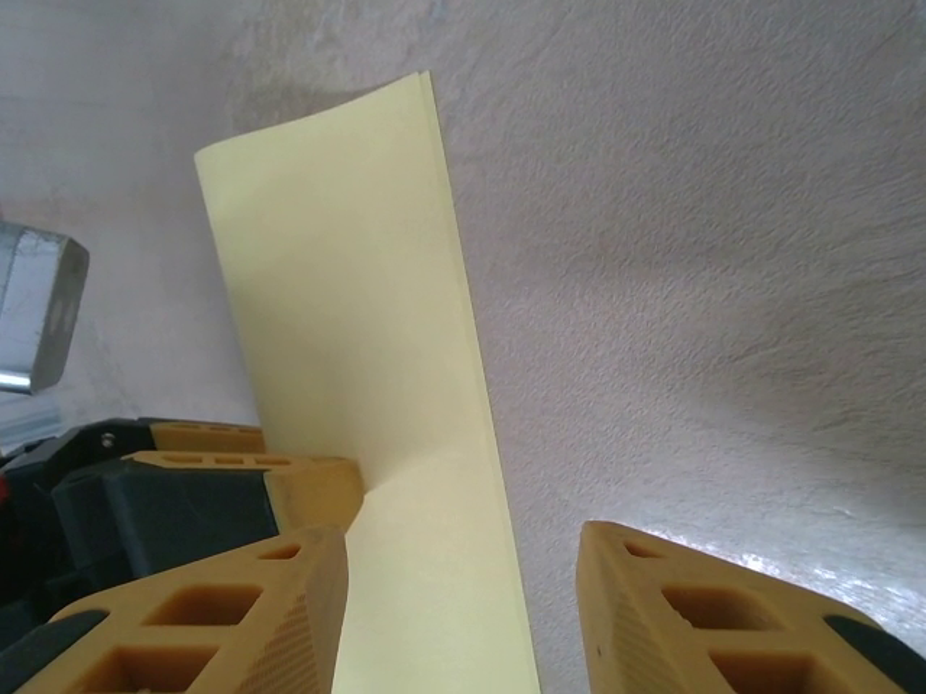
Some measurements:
from the fingertips, is the yellow paper sheet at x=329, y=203 under 30 centimetres away
(Y/N)
Y
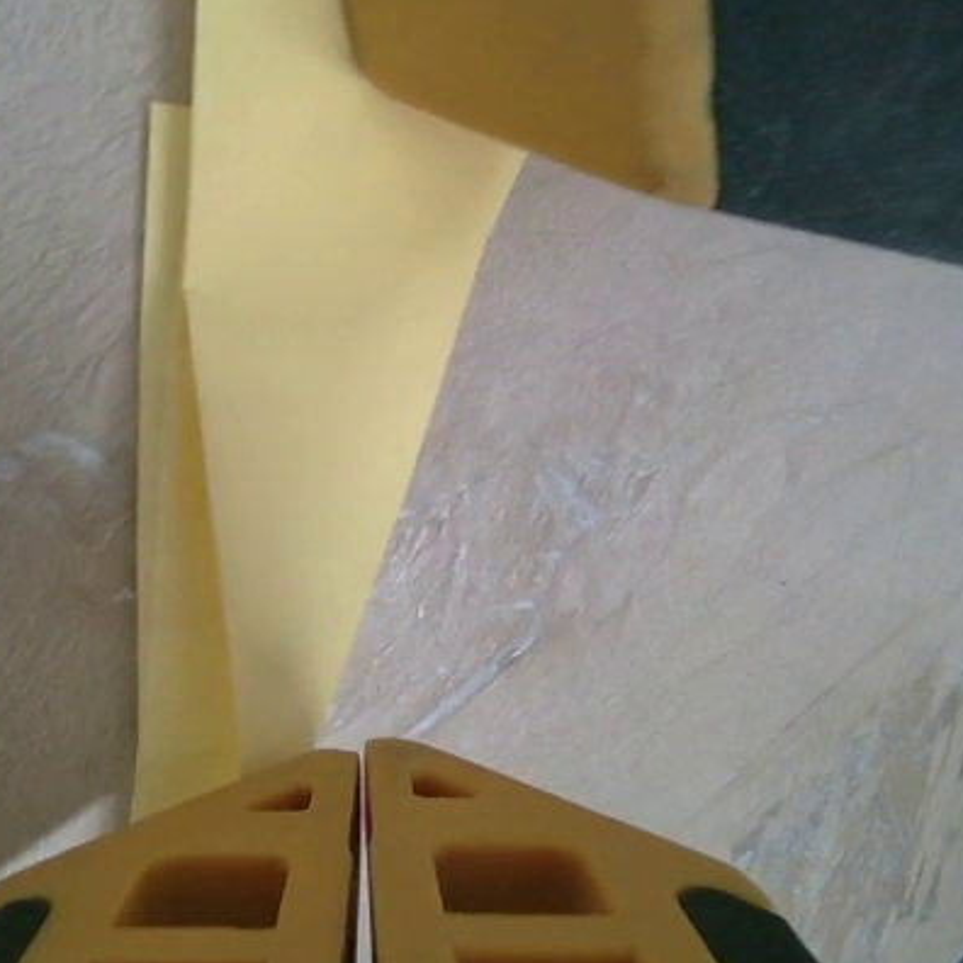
from the fingertips, is the yellow paper at x=344, y=210 under 2 centimetres away
(Y/N)
N
